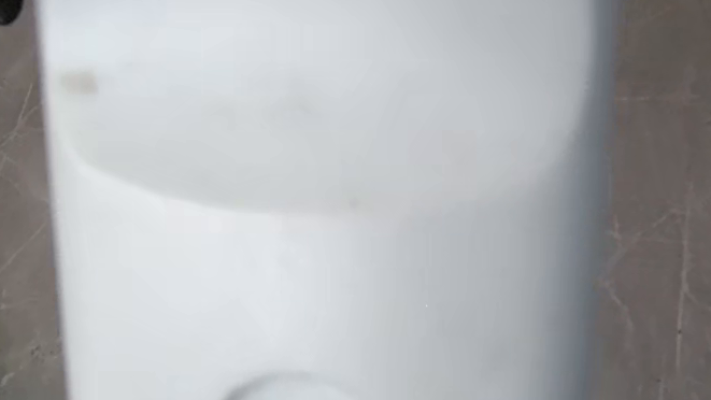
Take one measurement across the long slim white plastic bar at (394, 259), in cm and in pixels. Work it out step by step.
True span ~ 4.5 cm
Opposite edges: (58, 259), (595, 259)
Span in the image = 595 - 58 = 537 px
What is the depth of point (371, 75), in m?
0.06
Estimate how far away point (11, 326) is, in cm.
35.2
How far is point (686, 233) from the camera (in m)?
0.24
